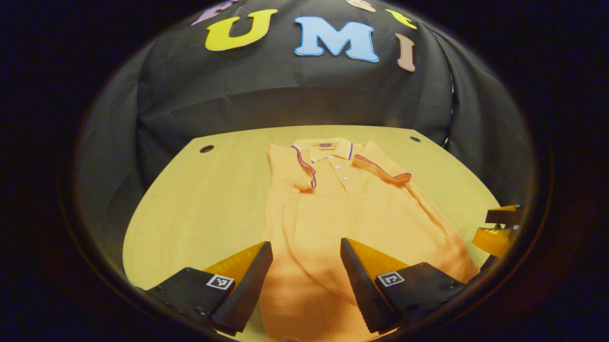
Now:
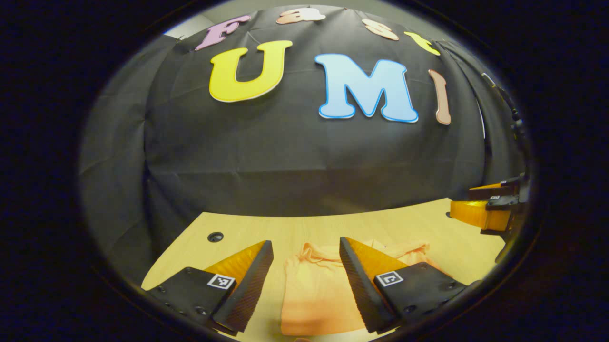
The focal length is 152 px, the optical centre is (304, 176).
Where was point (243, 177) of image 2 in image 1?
[232, 101]
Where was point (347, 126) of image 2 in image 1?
[317, 60]
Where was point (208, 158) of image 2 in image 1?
[201, 92]
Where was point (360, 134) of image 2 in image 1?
[327, 65]
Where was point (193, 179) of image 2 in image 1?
[187, 112]
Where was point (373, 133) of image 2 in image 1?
[338, 65]
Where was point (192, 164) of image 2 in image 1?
[186, 99]
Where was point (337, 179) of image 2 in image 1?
[308, 97]
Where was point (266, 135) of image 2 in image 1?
[252, 67]
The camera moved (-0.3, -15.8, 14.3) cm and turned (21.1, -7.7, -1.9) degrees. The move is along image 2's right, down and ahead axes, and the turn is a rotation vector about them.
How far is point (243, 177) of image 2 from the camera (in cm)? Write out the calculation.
Same point in image 1: (232, 101)
Lens distortion: too large to triangulate
Depth by eye ≈ 51.4 cm
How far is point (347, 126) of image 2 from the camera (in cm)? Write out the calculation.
Same point in image 1: (317, 60)
Lens distortion: too large to triangulate
Depth by eye ≈ 45.0 cm
